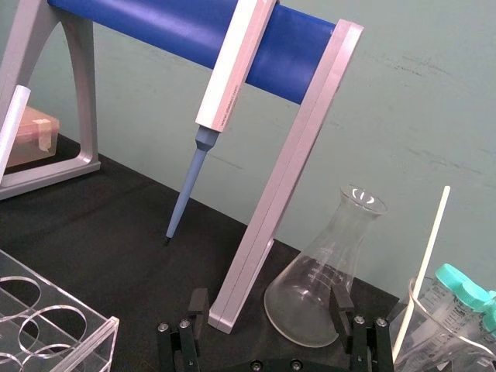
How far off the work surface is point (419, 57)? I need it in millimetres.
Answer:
~308 mm
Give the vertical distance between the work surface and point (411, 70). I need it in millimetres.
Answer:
~284 mm
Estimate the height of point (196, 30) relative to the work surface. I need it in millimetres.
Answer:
~228 mm
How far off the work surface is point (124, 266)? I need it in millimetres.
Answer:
~0 mm
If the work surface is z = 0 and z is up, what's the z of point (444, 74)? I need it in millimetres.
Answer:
~295 mm
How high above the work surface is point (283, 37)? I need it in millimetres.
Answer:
~245 mm
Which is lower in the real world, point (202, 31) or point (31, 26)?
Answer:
Point (31, 26)
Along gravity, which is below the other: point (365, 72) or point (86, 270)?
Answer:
Point (86, 270)
